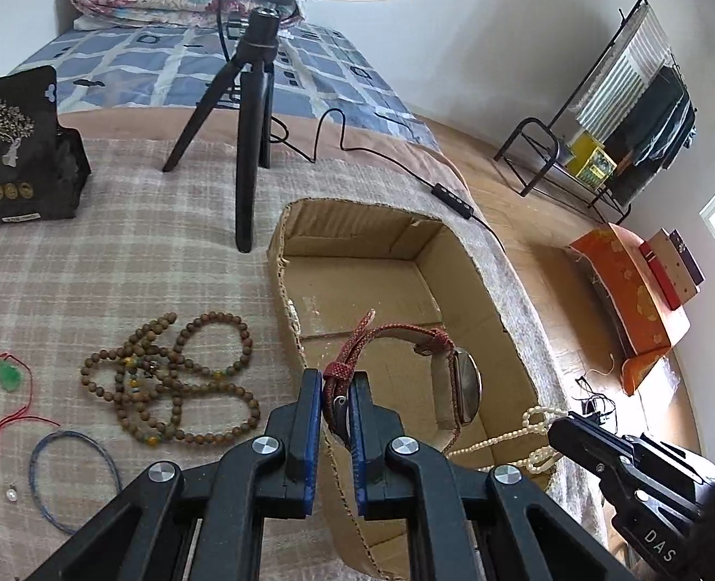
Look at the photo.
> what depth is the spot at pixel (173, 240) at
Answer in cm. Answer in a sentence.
From the viewpoint of this photo, the spot at pixel (173, 240) is 25.4 centimeters away.
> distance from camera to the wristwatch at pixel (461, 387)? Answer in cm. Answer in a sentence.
The depth of the wristwatch at pixel (461, 387) is 12.0 centimeters.
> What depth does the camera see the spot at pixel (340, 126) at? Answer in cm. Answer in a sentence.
The z-distance from the camera to the spot at pixel (340, 126) is 48.4 centimeters.
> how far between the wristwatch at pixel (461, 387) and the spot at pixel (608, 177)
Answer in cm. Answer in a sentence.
distance from the wristwatch at pixel (461, 387) to the spot at pixel (608, 177) is roughly 244.2 centimeters
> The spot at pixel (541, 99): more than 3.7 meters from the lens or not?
no
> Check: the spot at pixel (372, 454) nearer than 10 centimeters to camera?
yes
